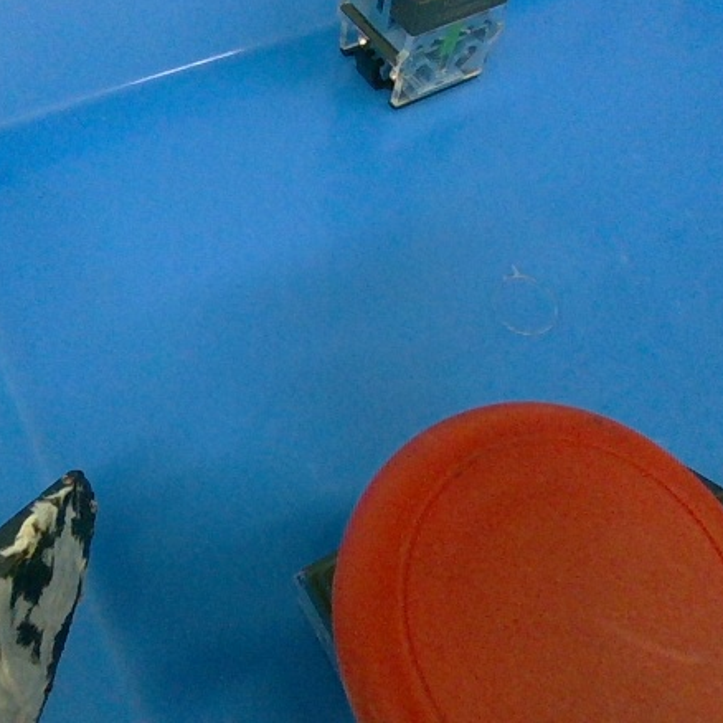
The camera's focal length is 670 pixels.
[request] The red cap @ (563, 573) on the left side of the tool? Reply YES or NO.
[reply] NO
[request] How far is the red cap @ (563, 573) from where the picture was taken (m)?
[reply] 0.06 m from the camera.
